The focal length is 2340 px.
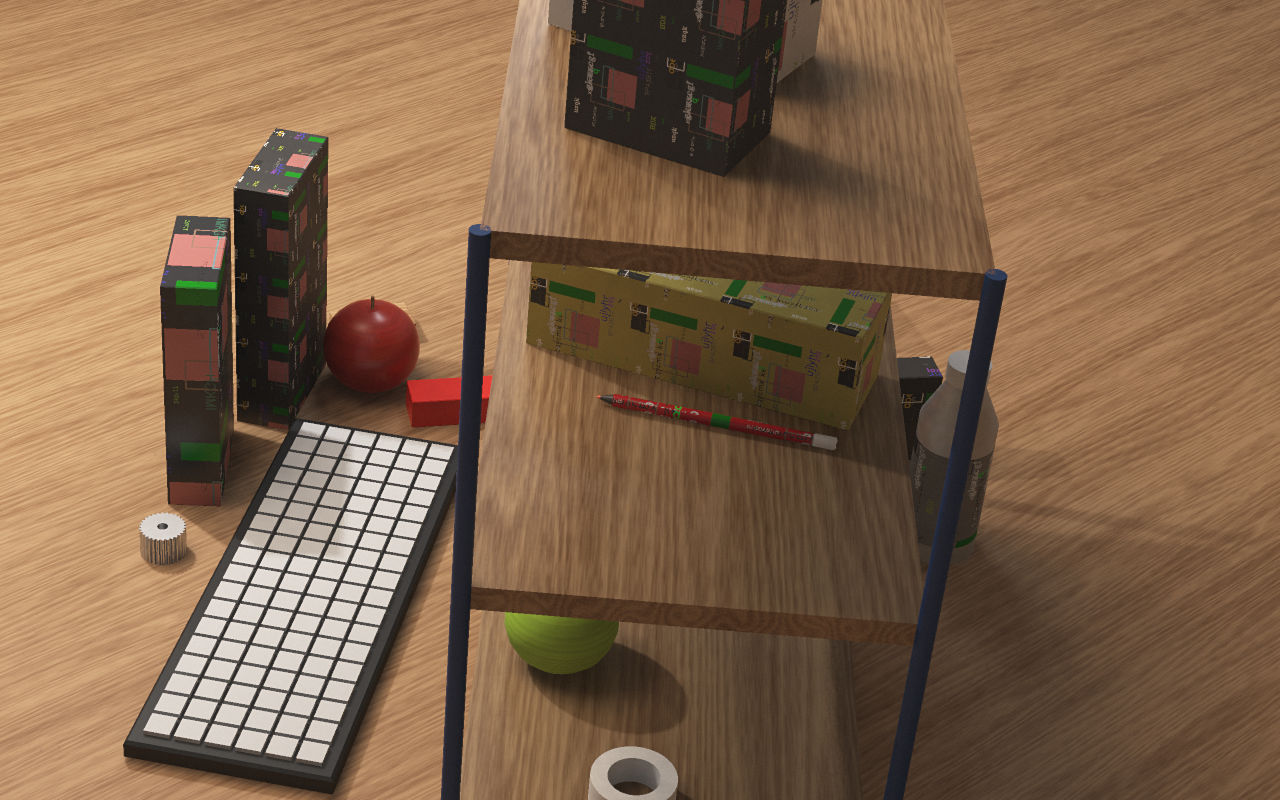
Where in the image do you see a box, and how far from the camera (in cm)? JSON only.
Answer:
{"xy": [280, 277], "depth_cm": 163.6}

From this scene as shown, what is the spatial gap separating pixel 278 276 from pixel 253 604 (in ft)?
0.817

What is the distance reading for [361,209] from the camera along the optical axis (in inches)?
78.09

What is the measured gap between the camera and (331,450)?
166.3cm

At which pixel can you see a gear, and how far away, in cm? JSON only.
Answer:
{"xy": [163, 539], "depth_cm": 155.6}

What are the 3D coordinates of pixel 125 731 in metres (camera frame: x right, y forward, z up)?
(-0.315, 1.432, -0.203)

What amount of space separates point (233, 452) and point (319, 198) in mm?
193

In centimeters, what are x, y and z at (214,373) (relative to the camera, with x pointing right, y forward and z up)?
(-28.4, 156.3, 1.8)

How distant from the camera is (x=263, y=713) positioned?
1431 millimetres

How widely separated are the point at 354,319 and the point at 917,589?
2.032 feet

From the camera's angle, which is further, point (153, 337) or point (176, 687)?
point (153, 337)

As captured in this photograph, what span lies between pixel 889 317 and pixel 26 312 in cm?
71.6

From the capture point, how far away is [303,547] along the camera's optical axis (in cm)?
156.9

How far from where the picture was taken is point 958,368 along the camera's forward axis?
156.9cm

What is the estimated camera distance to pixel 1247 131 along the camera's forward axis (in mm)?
2249

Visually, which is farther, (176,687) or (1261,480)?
(1261,480)

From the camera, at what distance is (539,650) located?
4.765ft

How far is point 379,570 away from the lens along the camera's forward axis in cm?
155.8

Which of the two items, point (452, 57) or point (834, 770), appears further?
point (452, 57)
